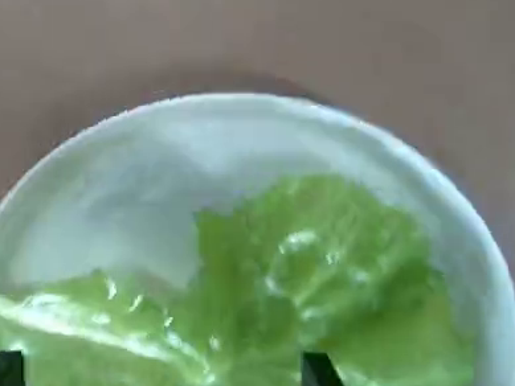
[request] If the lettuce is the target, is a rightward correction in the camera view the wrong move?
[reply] no
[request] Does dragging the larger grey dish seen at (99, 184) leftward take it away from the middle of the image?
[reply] yes
